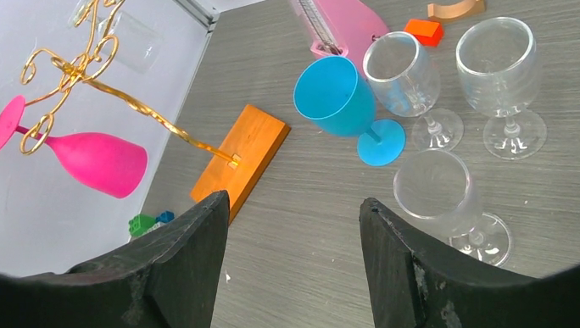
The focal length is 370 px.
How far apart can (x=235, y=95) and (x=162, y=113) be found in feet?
0.848

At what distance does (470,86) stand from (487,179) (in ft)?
0.536

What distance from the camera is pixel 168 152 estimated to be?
851mm

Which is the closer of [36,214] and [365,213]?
[365,213]

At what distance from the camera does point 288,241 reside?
0.568 m

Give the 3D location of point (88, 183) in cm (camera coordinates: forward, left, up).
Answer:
(50.1, 27.2, -2.6)

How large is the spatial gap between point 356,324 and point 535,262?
8.56 inches

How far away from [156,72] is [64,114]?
24.1 centimetres

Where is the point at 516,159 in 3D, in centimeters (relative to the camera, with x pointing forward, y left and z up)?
(42.2, -26.7, 0.5)

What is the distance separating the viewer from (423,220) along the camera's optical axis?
0.253 meters

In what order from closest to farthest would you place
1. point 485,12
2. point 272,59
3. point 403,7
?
1. point 485,12
2. point 403,7
3. point 272,59

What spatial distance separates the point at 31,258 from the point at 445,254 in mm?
874

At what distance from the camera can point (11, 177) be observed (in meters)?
0.706

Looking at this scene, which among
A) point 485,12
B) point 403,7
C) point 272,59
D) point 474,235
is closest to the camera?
point 474,235

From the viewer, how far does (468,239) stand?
421 millimetres

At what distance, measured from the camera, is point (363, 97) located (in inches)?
15.88

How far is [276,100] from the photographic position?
702 millimetres

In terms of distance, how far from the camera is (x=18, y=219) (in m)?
0.719

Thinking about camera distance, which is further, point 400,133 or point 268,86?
point 268,86

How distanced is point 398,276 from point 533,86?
0.302 meters

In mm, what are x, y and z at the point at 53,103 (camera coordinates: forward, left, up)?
(752, 480, 123)

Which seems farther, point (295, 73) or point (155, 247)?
point (295, 73)

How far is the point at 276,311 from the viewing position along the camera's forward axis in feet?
1.756
